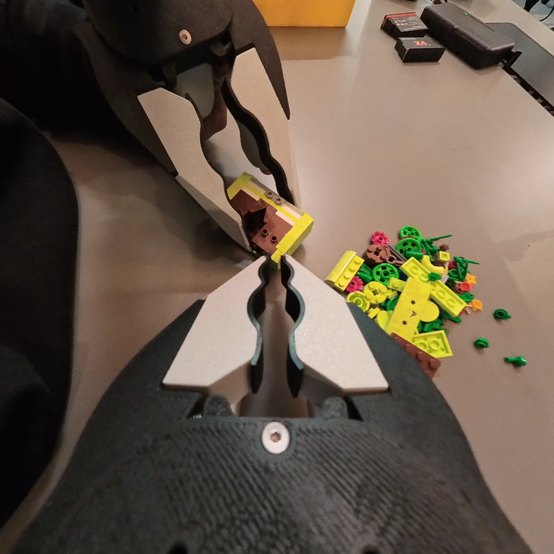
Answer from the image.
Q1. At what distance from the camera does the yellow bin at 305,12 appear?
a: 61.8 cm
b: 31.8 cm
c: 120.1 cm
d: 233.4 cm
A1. b

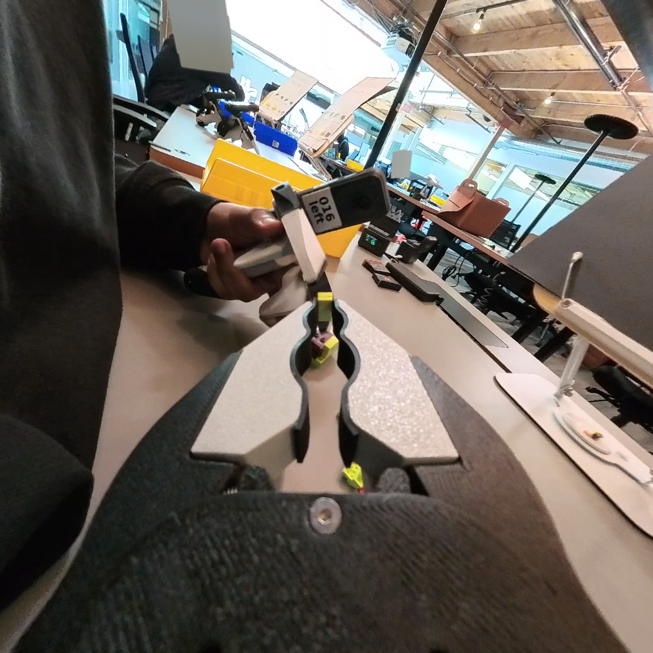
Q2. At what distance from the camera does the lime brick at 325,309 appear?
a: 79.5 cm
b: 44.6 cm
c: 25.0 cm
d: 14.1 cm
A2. d

